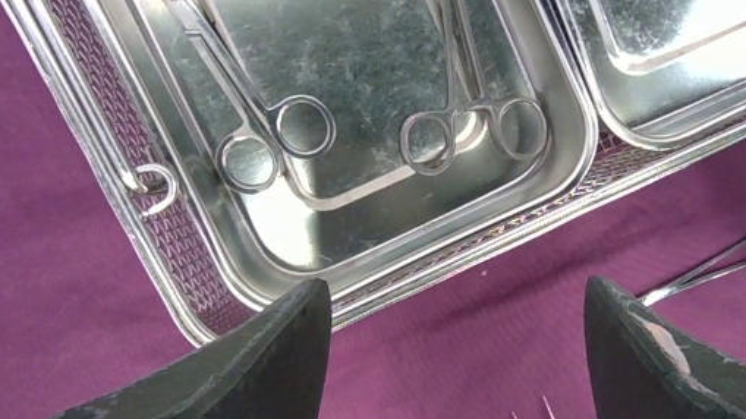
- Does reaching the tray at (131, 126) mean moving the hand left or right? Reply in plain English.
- From the hand's current position, the tray at (131, 126) is to the left.
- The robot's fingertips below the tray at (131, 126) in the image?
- Yes.
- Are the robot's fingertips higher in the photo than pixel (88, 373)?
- Yes.
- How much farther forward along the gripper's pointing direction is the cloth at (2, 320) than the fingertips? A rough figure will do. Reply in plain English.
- Along the tool axis, the cloth sits beyond the tool tip by 6 centimetres.
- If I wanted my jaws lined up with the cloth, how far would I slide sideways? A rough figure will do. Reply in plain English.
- To be in line with the cloth, the fingertips should slide 20 centimetres left.
